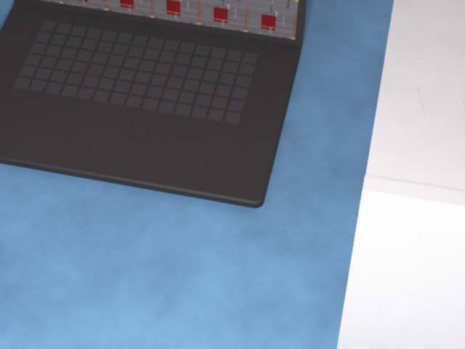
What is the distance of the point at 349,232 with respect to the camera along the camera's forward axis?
110.1cm

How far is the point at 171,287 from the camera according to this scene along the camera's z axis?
1.060 metres

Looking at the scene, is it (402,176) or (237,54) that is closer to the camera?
(402,176)

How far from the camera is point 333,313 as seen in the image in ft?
3.418

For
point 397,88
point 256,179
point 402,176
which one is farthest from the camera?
point 256,179

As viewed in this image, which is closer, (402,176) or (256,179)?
(402,176)

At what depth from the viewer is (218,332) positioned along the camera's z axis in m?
1.028

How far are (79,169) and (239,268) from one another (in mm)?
209

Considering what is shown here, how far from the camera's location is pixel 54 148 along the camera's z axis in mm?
1155

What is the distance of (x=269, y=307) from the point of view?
104.5 cm

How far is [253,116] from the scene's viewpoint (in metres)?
1.183

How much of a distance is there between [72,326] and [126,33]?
0.393m

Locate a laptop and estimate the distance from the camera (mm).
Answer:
[150,91], 1205 mm

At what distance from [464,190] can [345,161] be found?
42.6 cm

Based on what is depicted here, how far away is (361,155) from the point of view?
116.4cm

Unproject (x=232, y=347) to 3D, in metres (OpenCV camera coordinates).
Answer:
(0.000, 0.167, 1.018)

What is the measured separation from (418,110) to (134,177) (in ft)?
1.405

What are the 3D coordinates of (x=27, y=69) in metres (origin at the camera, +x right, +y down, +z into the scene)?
(-0.237, -0.122, 1.226)
